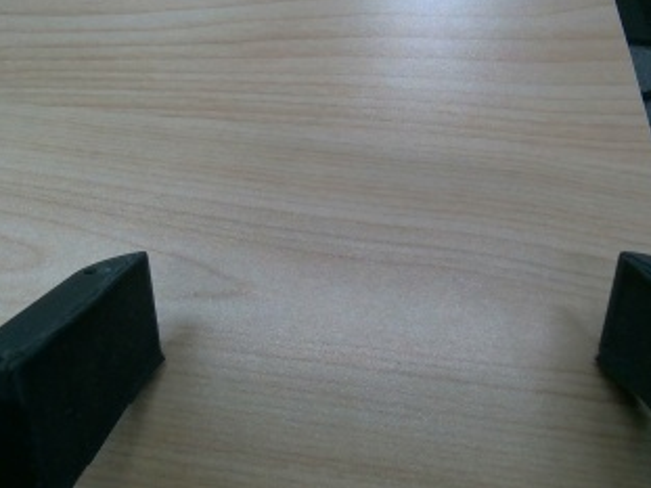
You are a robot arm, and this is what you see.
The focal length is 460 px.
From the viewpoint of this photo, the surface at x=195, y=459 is 87 millimeters away.
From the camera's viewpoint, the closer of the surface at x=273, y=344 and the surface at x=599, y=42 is the surface at x=273, y=344.
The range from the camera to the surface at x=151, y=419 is 91 millimeters.
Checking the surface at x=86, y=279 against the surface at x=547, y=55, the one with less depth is the surface at x=86, y=279.
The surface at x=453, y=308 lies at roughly 100 millimeters from the camera.
